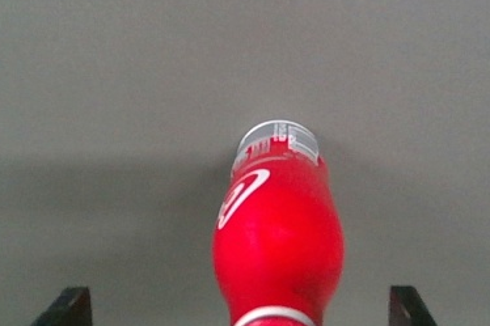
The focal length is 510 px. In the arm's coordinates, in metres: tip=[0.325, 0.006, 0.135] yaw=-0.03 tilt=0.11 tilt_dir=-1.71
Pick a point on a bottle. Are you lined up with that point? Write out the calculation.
Bottle: pixel (277, 282)
Going straight down, the gripper lands at: (236, 282)
Error right in the picture ≈ 0.013 m
Error up in the picture ≈ 0.000 m
Picture right, in the arm's axes = (cos(yaw), sin(yaw)) = (cos(-0.03), sin(-0.03)) = (1.000, -0.030)
Picture up, in the arm's axes = (-sin(yaw), cos(yaw)) = (0.030, 1.000)
Move = error right × picture right + error up × picture up = 0.013 × (1.000, -0.030) + 0.000 × (0.030, 1.000) = (0.013, 0.000) m
Goal = tip + move = (0.325, 0.006) + (0.013, 0.000) = (0.338, 0.006) m
Distance to move = √(0.013² + 0.000²) = 0.013 m
Lined up (within 0.02 m)? 0.013 < 0.02, so yes
